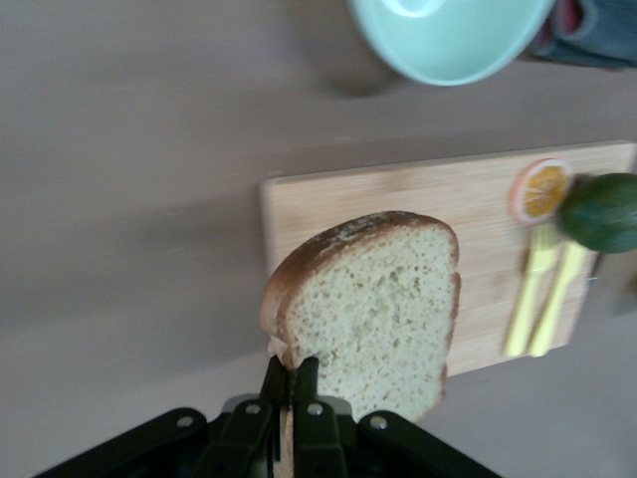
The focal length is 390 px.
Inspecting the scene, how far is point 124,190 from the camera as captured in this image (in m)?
0.25

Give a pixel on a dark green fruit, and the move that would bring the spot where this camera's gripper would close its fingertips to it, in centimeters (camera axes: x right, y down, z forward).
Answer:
[603,211], offset (23.1, -8.2, 13.3)

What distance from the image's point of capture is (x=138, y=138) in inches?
9.53

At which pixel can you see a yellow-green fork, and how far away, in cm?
[526, 305], 38.6 cm

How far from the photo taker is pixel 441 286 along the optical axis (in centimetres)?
18.3

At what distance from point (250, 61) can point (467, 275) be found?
25.4 cm

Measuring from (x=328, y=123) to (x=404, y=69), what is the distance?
7.2cm

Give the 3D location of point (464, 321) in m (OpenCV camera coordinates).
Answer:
(0.141, 0.079, 0.377)

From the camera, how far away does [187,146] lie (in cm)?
25.2

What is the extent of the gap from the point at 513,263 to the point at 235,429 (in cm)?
32.5

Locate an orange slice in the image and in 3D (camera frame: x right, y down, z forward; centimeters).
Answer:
(540, 189), at (18.6, -4.3, 32.3)

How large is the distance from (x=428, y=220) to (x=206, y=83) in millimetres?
164

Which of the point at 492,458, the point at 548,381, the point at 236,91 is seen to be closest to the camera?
the point at 236,91

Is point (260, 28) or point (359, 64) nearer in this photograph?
point (260, 28)

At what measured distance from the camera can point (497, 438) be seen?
0.52 m

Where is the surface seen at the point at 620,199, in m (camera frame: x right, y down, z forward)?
(0.231, -0.032, 0.294)

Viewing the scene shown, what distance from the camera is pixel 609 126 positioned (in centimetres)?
33.6

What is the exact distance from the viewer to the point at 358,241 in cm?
15.2

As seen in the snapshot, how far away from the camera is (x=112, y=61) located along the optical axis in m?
0.22

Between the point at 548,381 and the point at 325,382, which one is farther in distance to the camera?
the point at 548,381
